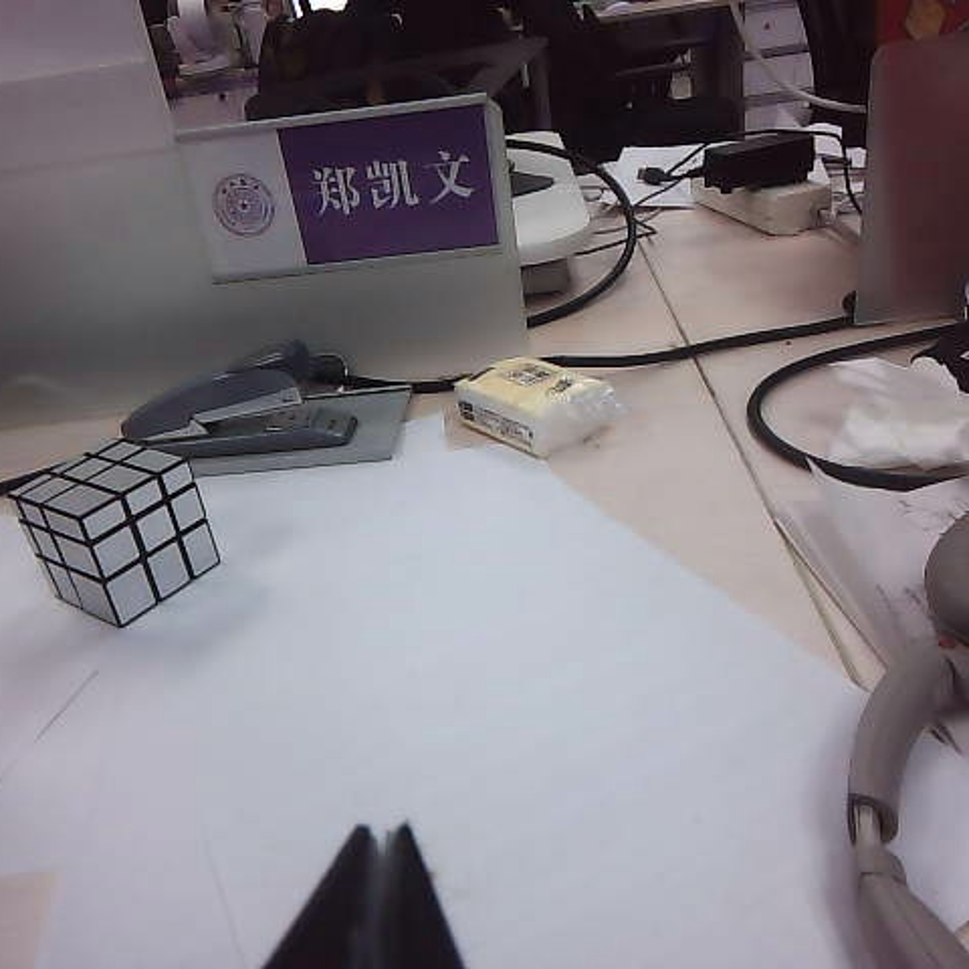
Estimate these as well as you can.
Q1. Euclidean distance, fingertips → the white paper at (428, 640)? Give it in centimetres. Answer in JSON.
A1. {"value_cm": 27.5}

